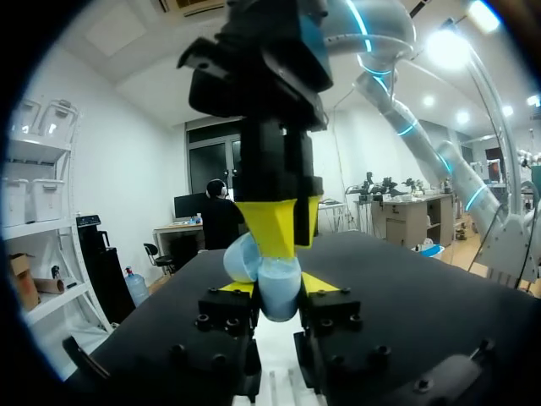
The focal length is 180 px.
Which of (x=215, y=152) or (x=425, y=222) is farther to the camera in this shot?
(x=215, y=152)

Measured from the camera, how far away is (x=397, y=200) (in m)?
1.507

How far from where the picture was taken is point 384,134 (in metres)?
2.709

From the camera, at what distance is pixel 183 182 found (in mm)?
2725

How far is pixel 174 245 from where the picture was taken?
2346 mm

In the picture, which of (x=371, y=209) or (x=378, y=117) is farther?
(x=378, y=117)

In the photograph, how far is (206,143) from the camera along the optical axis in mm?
2832

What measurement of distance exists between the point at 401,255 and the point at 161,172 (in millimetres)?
2961

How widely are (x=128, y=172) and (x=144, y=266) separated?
118.6cm

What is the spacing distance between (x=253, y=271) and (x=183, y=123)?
3460mm

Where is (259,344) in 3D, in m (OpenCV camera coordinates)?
(-0.024, 0.171, 0.172)

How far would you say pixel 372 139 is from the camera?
2.732 metres

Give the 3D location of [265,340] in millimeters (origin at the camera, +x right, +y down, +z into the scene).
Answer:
(-16, 170, 179)

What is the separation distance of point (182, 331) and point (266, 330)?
0.441 ft

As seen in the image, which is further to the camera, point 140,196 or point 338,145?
point 338,145

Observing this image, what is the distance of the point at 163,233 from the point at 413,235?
121.41 inches

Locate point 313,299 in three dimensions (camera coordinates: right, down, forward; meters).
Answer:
(0.017, 0.045, 0.076)

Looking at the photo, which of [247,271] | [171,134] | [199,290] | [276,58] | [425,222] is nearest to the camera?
[276,58]

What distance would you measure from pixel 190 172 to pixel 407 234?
129.42 inches

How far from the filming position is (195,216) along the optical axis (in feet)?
7.715

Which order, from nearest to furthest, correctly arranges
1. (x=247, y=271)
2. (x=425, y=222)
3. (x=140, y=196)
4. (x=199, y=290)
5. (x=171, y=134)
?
(x=247, y=271) → (x=199, y=290) → (x=425, y=222) → (x=140, y=196) → (x=171, y=134)

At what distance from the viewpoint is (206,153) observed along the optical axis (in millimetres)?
2855

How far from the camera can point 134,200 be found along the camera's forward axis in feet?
5.485
